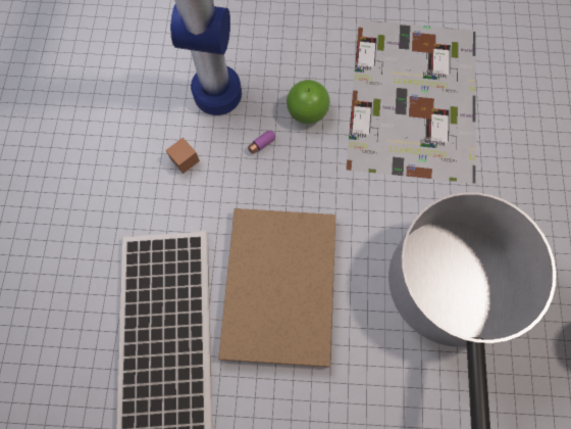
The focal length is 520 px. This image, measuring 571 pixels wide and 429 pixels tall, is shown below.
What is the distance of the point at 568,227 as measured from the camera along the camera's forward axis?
810 millimetres

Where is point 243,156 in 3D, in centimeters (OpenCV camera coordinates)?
(-6.9, -9.4, 85.2)

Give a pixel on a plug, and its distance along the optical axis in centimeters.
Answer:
(261, 141), 83.9 centimeters

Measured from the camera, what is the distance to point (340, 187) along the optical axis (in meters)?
0.834

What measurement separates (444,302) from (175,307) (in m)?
0.396

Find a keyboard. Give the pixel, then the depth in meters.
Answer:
[164, 346], 0.742 meters

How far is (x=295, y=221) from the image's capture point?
2.607 ft

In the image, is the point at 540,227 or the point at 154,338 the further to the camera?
the point at 540,227

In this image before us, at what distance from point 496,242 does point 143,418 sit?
57.6cm

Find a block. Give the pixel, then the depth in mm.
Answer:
(183, 155), 816 mm

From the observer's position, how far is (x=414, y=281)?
0.781 metres

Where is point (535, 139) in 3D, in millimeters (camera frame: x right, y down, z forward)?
(417, -125, 858)

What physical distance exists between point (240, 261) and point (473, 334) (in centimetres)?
35.8

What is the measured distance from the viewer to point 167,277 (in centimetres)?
77.4

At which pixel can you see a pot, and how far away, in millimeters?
(472, 284), 779 millimeters

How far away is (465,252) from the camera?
794 millimetres

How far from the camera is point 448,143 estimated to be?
0.857m

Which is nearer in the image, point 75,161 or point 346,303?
point 346,303

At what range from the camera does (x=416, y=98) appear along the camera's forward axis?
34.78 inches

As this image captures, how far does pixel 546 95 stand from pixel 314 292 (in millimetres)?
529
